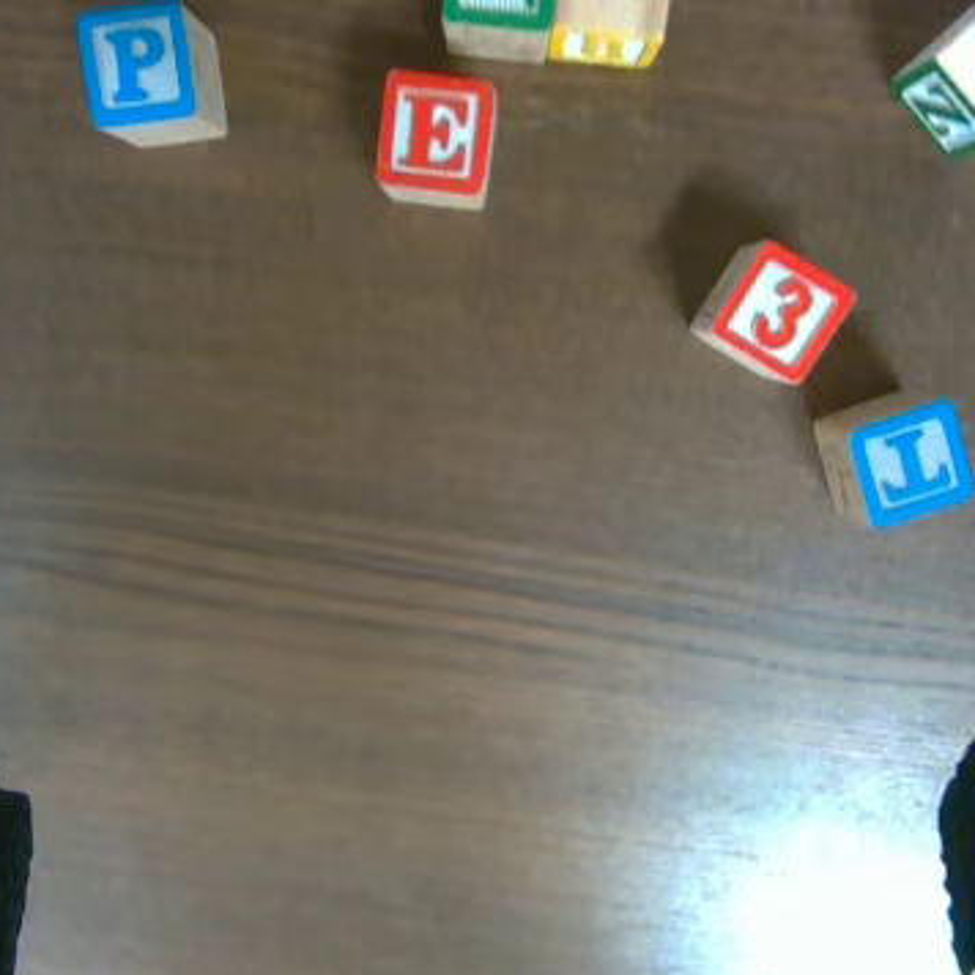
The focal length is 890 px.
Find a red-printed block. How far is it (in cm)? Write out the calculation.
Location: (439, 108)
Edge pixels: (429, 205), (444, 77)
Apparent span = √((444 - 429)² + (205 - 77)²) = 129 px
Actual span ≈ 3.4 cm
Depth = focal length · actual span / apparent span = 890 · 3.4 / 129 = 23.5 cm
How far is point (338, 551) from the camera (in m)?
0.301
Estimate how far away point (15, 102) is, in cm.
27.9
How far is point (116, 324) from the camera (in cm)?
29.1
